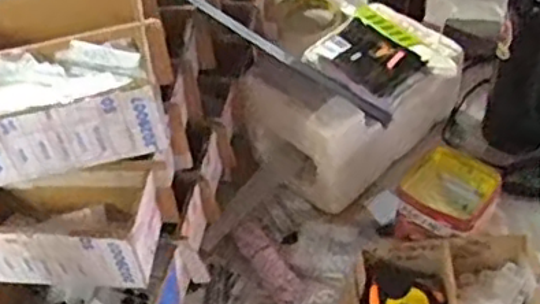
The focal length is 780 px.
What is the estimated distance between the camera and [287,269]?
0.817 m

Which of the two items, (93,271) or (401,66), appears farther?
(401,66)

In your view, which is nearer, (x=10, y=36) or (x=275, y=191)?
(x=10, y=36)

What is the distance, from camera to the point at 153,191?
0.635m

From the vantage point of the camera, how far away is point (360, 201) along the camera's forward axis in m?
0.891

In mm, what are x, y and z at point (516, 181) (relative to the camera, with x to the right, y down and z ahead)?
(287, 34, 901)

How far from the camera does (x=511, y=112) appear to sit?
3.283 feet

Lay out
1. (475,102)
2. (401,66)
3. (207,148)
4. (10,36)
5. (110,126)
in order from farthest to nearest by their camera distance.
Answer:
(475,102) > (401,66) > (207,148) > (10,36) > (110,126)

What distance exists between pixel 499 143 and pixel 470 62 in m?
0.115

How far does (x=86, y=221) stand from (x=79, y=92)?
0.129 m

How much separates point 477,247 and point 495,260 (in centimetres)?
3.8

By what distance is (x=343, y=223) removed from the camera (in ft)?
2.865

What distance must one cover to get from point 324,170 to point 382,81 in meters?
0.116

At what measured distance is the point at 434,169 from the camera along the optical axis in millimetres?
848

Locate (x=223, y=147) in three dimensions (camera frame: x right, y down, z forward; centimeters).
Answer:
(-4.7, -0.5, 79.4)

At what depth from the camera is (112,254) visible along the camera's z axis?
2.022ft

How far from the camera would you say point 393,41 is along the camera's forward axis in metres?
0.889

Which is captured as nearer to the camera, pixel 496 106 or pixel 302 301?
pixel 302 301

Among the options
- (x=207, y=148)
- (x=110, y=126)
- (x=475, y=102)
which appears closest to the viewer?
(x=110, y=126)

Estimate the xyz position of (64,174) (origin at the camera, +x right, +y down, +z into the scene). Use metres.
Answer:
(-0.170, 0.019, 0.647)

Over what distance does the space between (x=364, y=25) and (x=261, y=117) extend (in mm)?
169

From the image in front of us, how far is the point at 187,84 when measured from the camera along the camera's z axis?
0.743 m

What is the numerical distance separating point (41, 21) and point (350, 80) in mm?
337
